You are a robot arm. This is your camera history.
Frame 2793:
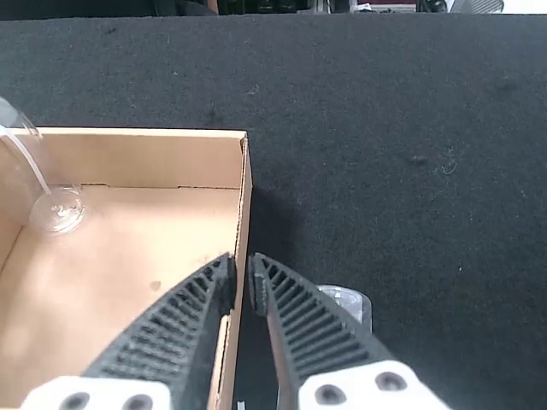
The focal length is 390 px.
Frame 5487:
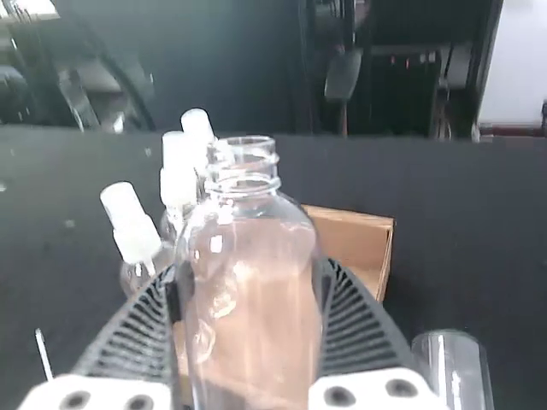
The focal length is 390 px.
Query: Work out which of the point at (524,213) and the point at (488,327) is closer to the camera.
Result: point at (488,327)
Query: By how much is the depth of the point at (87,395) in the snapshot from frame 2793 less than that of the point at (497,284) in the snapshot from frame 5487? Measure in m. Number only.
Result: 0.207
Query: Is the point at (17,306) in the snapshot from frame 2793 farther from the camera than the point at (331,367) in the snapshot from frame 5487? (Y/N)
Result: Y
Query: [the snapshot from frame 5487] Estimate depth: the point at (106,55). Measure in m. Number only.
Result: 0.813
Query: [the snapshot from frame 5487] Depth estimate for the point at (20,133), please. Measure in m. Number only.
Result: 0.619
